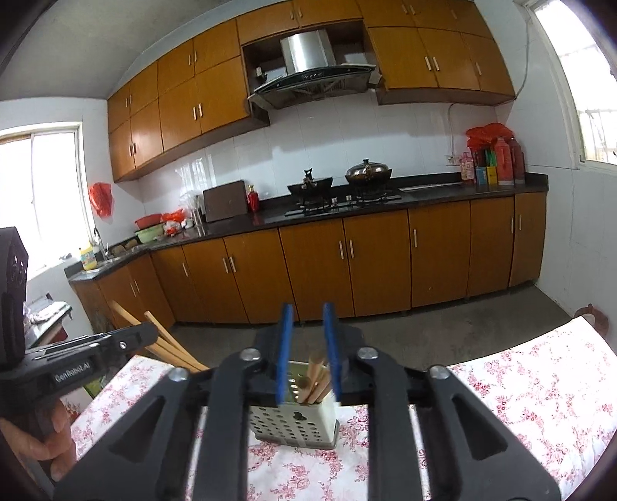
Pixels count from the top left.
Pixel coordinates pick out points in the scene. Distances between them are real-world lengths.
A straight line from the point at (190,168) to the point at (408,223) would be 1.9 metres long.
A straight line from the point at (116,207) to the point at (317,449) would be 2.5 metres long.
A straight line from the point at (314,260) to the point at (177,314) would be 1.3 metres long.
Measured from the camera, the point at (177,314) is 1.8 metres away.
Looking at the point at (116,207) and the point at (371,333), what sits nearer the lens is the point at (371,333).
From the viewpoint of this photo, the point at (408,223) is 1.2 metres away.
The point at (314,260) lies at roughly 1.4 metres from the camera.
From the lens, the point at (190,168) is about 1.9 metres away.
